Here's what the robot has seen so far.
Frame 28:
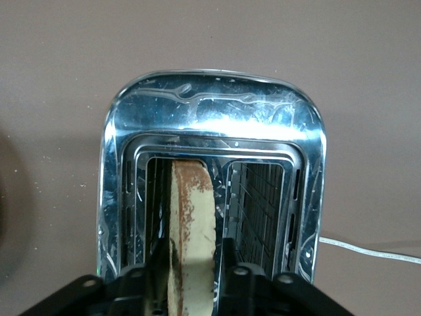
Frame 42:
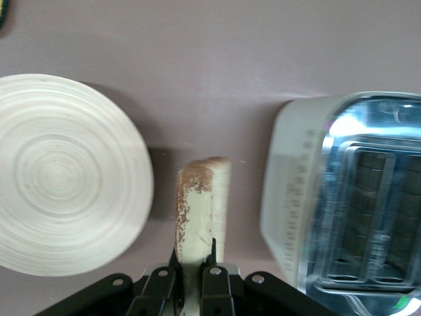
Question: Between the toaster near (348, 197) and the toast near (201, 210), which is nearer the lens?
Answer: The toast

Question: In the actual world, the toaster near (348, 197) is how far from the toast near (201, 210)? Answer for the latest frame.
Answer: 189 millimetres

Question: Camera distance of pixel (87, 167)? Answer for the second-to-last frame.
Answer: 334 millimetres

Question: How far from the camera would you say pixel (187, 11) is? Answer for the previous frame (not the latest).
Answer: 318 millimetres

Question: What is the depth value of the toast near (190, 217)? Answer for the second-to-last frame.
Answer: 128 millimetres

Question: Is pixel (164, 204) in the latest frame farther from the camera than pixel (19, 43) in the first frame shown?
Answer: Yes

